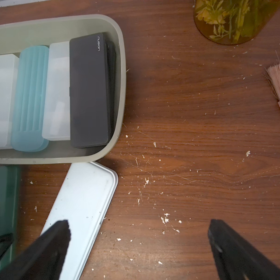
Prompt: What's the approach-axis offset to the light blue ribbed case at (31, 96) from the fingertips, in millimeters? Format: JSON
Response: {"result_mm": 273}

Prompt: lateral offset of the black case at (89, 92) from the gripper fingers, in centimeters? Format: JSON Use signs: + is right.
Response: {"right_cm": -7.8}

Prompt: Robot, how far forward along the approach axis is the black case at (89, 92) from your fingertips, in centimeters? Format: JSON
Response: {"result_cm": 23.2}

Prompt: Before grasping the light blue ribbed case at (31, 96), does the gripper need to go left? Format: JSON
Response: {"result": true}

